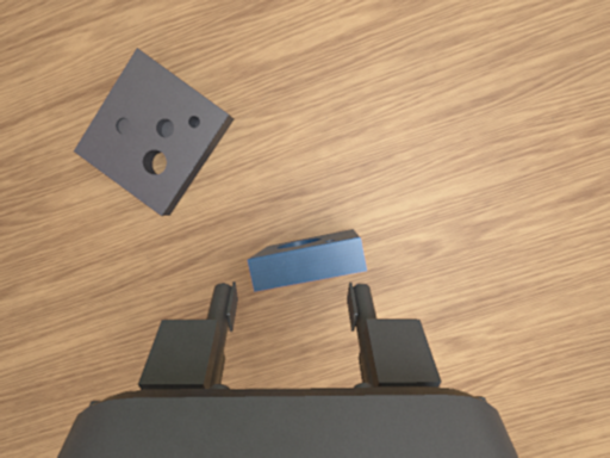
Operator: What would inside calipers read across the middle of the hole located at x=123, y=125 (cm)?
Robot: 1.3
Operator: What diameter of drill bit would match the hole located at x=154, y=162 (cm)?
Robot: 2.0
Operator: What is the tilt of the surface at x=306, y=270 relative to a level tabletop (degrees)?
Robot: 0
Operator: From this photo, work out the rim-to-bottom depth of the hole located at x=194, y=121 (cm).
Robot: 1.4
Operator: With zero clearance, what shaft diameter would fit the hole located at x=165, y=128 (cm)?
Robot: 1.5
